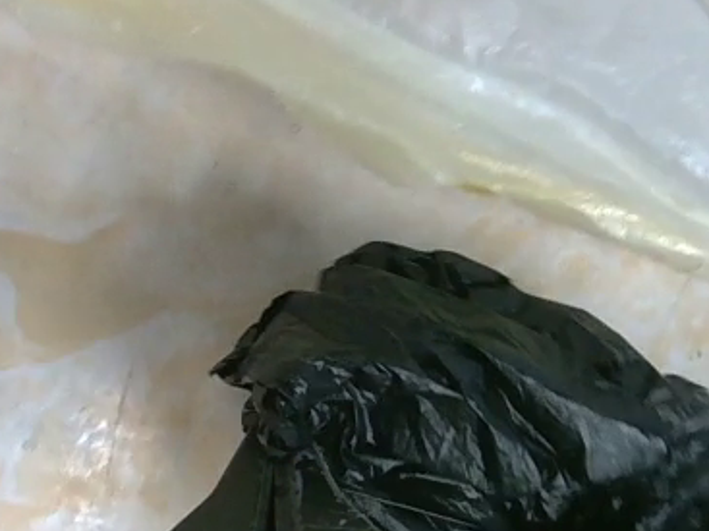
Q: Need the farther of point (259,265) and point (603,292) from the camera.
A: point (603,292)
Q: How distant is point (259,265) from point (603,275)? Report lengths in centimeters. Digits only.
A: 12.8
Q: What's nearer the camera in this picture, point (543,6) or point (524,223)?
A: point (543,6)
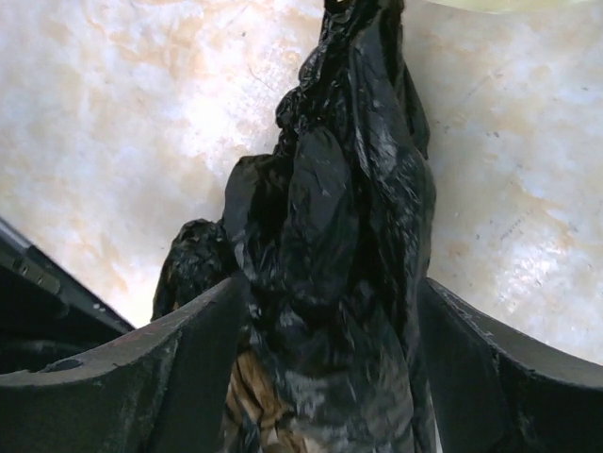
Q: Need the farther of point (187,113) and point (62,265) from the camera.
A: point (62,265)
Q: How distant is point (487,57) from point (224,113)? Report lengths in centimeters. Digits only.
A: 16.8
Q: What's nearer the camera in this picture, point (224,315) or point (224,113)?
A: point (224,315)
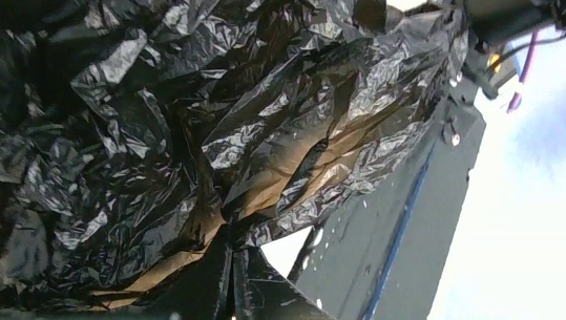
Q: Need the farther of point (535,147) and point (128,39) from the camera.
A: point (535,147)
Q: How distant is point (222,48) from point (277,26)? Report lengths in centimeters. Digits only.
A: 1.8
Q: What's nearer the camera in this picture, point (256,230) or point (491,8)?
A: point (256,230)
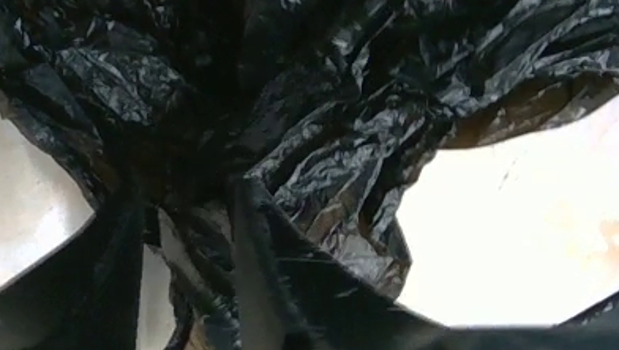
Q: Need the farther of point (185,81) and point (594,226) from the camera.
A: point (594,226)
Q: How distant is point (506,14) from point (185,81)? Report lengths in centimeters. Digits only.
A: 6.4
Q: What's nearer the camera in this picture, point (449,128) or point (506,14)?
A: point (506,14)
